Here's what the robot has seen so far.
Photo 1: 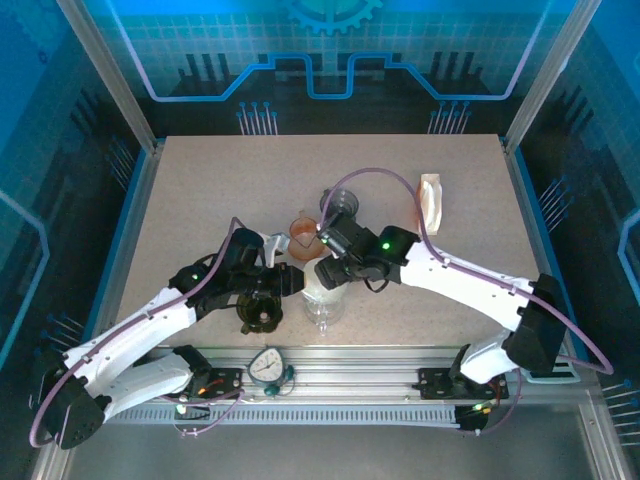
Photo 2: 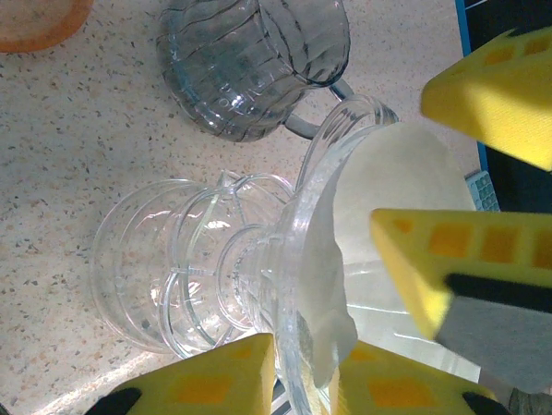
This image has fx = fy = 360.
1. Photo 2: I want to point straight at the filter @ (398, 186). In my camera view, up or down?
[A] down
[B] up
B
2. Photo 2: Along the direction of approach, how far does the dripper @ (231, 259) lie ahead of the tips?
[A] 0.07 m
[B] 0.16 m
B
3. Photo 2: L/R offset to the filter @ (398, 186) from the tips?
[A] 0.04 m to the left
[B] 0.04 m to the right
B
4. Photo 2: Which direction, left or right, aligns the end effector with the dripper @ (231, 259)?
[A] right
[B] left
B
